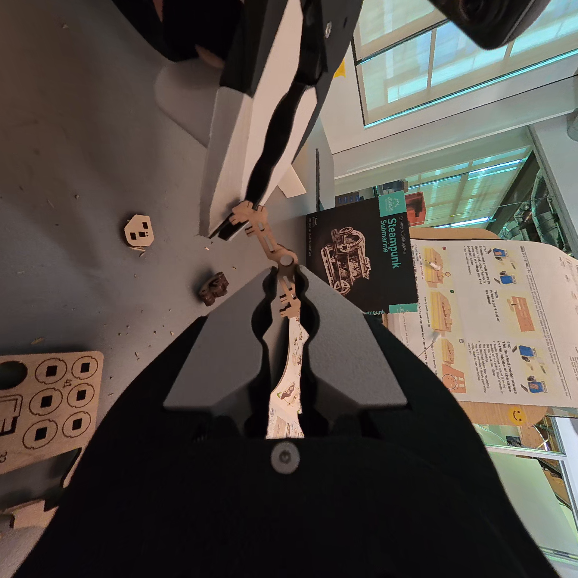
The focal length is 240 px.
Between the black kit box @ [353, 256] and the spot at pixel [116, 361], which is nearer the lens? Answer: The spot at pixel [116, 361]
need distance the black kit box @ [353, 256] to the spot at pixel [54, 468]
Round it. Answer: 39 cm
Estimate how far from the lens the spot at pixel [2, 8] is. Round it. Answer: 10 cm
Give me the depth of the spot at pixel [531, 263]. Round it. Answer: 44 cm
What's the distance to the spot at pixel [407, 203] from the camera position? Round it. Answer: 391 cm
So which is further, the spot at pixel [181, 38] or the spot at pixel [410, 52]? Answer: The spot at pixel [410, 52]
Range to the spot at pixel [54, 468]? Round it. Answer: 10 cm
